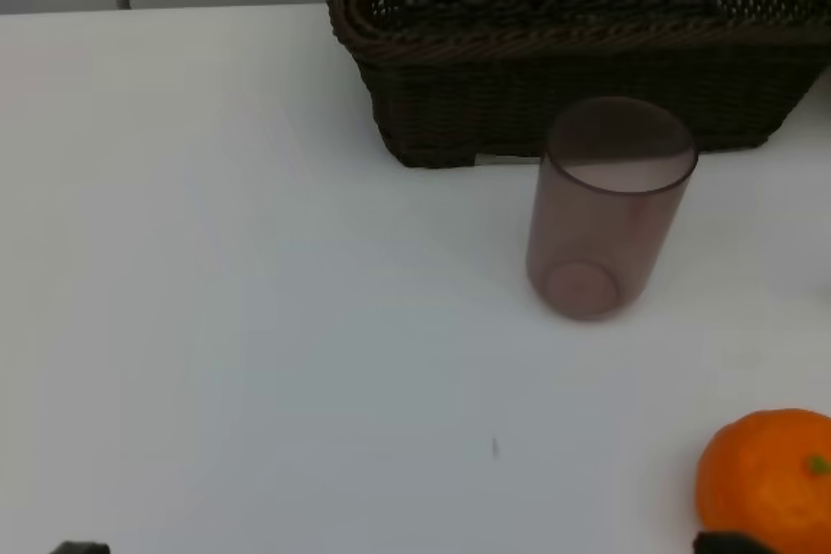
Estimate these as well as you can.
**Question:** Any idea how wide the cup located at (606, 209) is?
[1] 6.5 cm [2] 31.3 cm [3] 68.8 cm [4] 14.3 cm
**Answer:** 1

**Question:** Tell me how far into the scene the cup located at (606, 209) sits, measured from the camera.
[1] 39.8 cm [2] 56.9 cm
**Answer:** 1

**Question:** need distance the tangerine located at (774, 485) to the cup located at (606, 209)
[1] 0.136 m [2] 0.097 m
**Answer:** 1

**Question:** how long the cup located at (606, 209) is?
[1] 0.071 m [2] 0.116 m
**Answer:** 2

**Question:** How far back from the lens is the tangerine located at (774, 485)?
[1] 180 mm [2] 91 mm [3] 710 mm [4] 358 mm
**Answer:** 4

